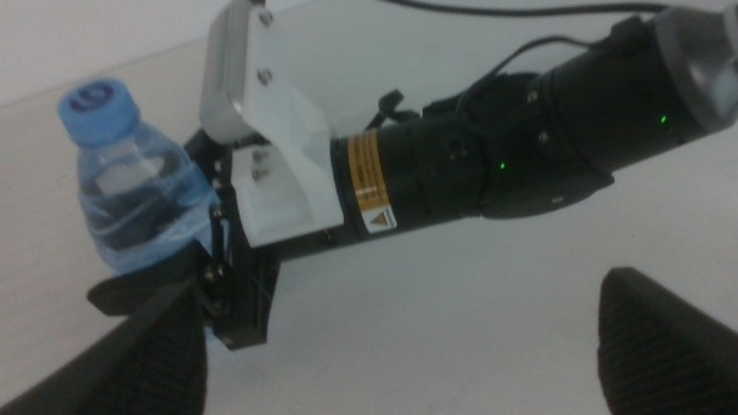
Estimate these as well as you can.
<question>how much do we shift the wrist sideways to center the fingers on the bottle
Use a full sentence.</question>
<answer>The left/right gap between the gripper fingers and the bottle measures 11.3 cm to the left.</answer>
<question>How far forward must the end effector still travel before its fingertips draw level with the bottle? Use a full sentence.</question>
<answer>The forward distance from the fingertips along the tool axis to the bottle is 16.9 cm.</answer>
